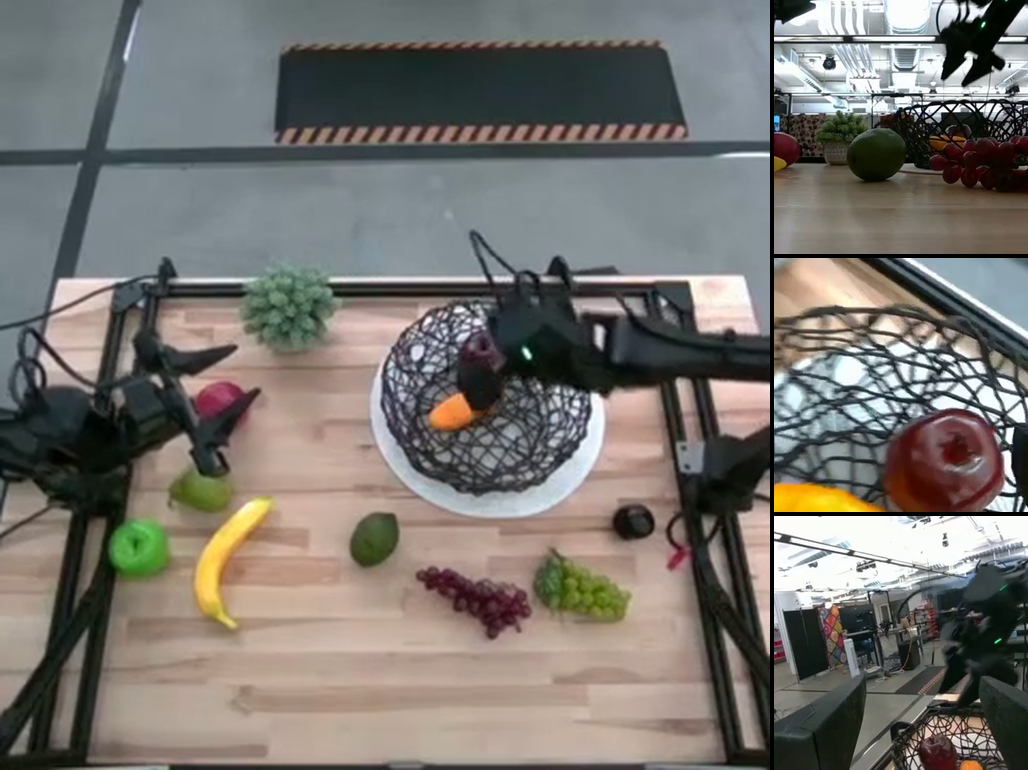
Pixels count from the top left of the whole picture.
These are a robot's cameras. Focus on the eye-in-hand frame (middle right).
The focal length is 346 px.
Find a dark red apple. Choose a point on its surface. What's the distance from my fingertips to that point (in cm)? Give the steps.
Where the fingertips would meet: at (899, 443), depth ≈ 10.9 cm
Dark red apple: at (946, 466), depth ≈ 21.9 cm
Ahead = object depth − fingertip depth = 21.9 − 10.9 = 11.0 cm
Right of the fingertips ≈ 4.1 cm
Down from the fingertips ≈ 3.4 cm
Total distance = √(ahead² + right² + down²) = √(11.0² + 4.1² + 3.4²) = 12.2 cm
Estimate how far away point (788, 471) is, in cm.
28.9
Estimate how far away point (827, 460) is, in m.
0.294
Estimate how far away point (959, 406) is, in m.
0.296
